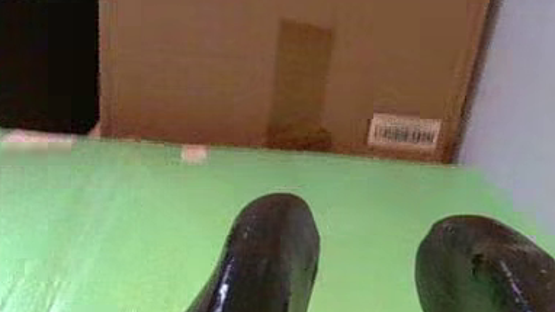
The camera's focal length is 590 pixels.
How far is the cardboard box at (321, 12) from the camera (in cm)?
49.6
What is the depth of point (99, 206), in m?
0.371
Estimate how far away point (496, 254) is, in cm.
7.5
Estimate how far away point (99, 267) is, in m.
0.305
